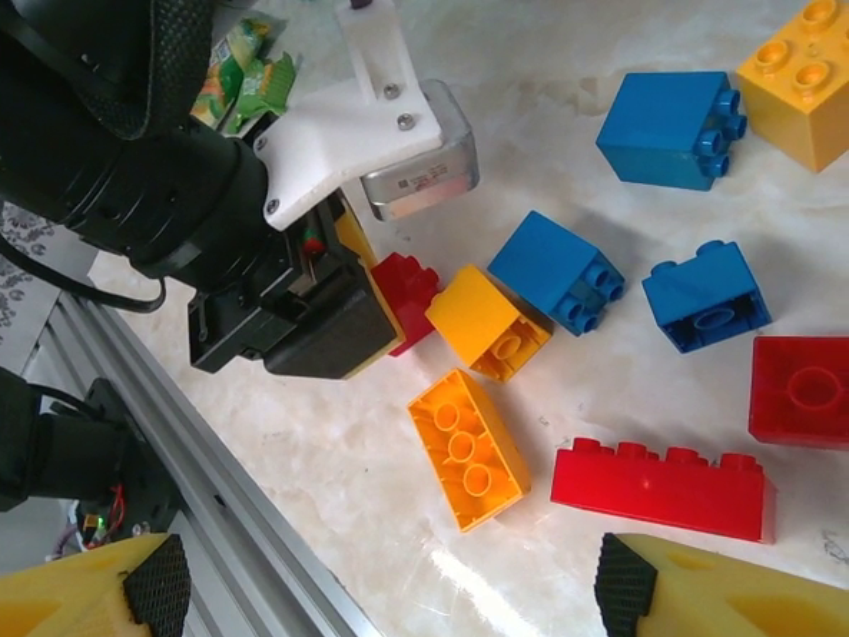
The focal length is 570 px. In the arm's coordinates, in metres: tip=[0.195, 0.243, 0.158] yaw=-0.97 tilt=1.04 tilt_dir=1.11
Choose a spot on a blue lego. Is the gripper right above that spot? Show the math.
Blue lego: pixel (672, 125)
Going straight down, the gripper lands at: (657, 572)
Offset right in the image ≈ 0.043 m
Offset up in the image ≈ 0.153 m
Image right, in the arm's axes = (cos(yaw), sin(yaw)) = (cos(-0.97), sin(-0.97)) = (0.565, -0.825)
Image up, in the arm's axes = (-sin(yaw), cos(yaw)) = (0.825, 0.565)
Move = offset right · image right + offset up · image up = 0.043 · (0.565, -0.825) + 0.153 · (0.825, 0.565) = (0.151, 0.051) m
New position = tip + move = (0.195, 0.243) + (0.151, 0.051) = (0.346, 0.294) m
Length of the move = √(0.151² + 0.051²) = 0.159 m
Lined up (within 0.02 m)? 0.159 ≥ 0.02, so no
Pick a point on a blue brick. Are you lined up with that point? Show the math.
Blue brick: pixel (703, 299)
Going straight down, the gripper lands at: (657, 572)
Offset right in the image ≈ 0.039 m
Offset up in the image ≈ 0.081 m
Image right, in the arm's axes = (cos(yaw), sin(yaw)) = (cos(-0.97), sin(-0.97)) = (0.565, -0.825)
Image up, in the arm's axes = (-sin(yaw), cos(yaw)) = (0.825, 0.565)
Move = offset right · image right + offset up · image up = 0.039 · (0.565, -0.825) + 0.081 · (0.825, 0.565) = (0.089, 0.014) m
New position = tip + move = (0.195, 0.243) + (0.089, 0.014) = (0.284, 0.257) m
Length of the move = √(0.089² + 0.014²) = 0.090 m
Lined up (within 0.02 m)? 0.090 ≥ 0.02, so no
